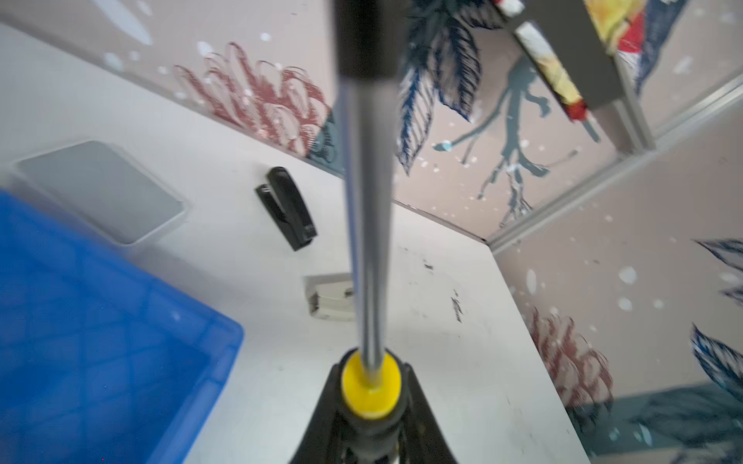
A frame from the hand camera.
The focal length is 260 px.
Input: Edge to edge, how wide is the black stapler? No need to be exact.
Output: 50 millimeters
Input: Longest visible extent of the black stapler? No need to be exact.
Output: 102 millimeters
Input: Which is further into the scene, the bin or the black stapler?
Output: The black stapler
